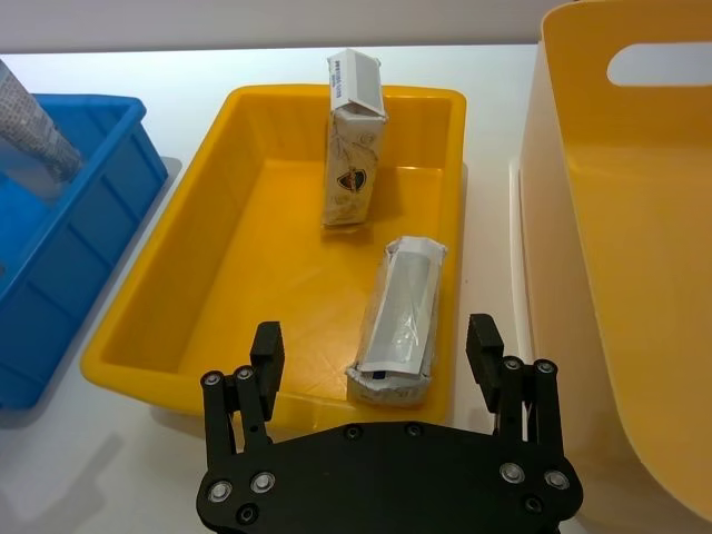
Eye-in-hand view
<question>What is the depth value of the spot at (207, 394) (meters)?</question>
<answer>0.148</answer>
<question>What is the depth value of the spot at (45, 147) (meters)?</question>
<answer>0.313</answer>
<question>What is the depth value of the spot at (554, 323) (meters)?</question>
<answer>0.220</answer>
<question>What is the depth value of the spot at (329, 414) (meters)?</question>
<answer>0.184</answer>
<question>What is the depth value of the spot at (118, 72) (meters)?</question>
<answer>0.497</answer>
